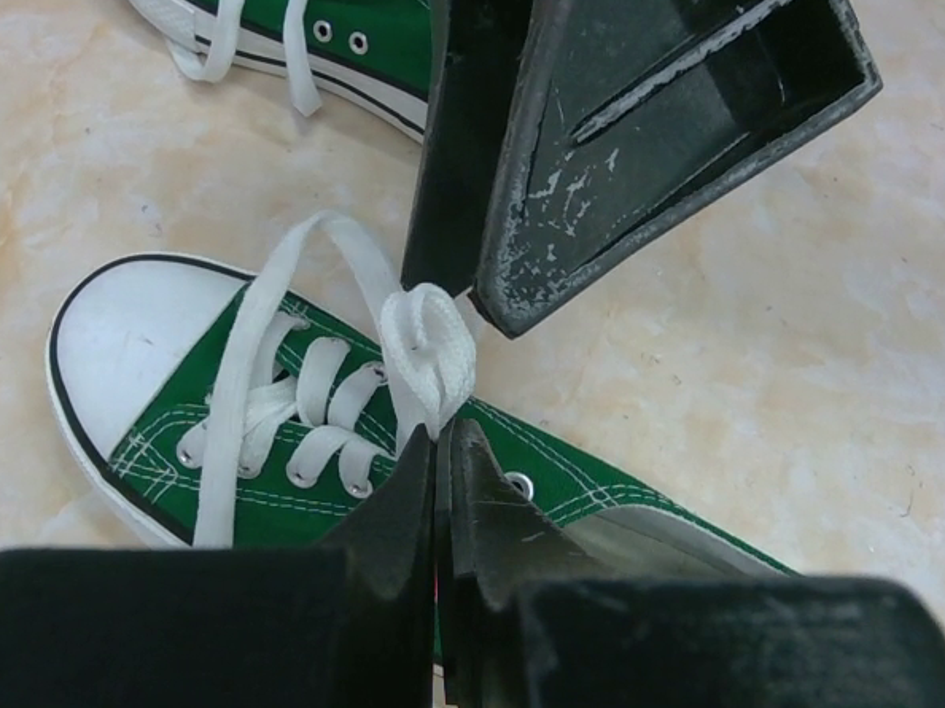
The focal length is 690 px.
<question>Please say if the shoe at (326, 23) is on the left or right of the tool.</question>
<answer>left</answer>
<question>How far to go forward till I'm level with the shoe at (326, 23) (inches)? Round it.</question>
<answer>8</answer>
